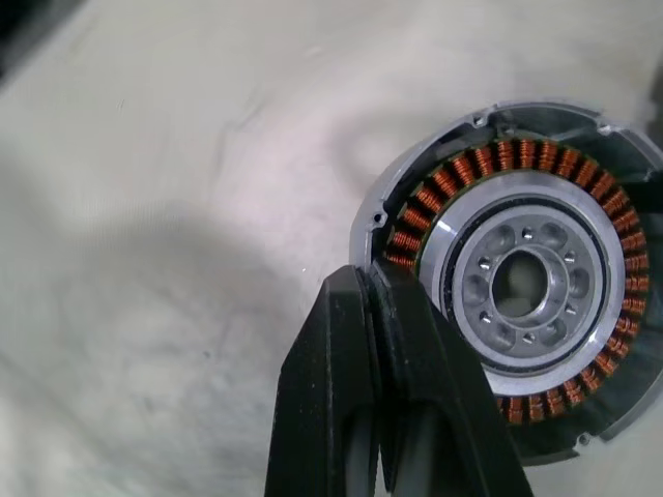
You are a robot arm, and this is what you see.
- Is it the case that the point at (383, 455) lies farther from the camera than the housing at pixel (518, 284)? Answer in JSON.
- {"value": false}
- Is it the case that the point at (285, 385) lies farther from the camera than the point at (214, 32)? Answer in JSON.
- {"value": false}
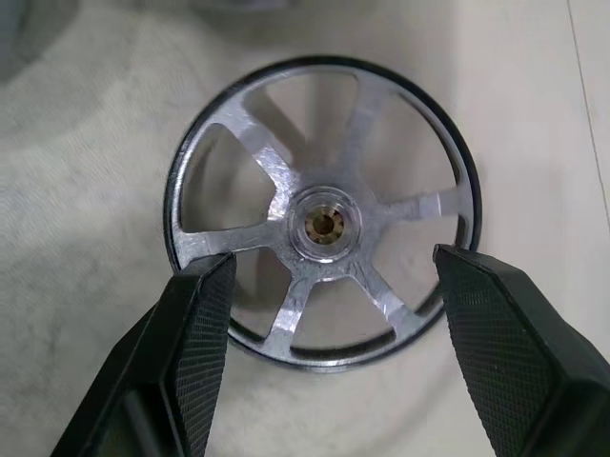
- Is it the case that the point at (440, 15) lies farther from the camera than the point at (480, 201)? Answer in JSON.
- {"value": true}
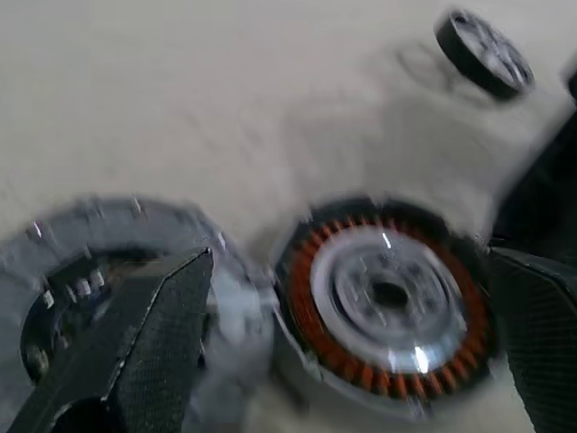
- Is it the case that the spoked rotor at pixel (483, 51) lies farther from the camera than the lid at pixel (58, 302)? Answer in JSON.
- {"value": true}
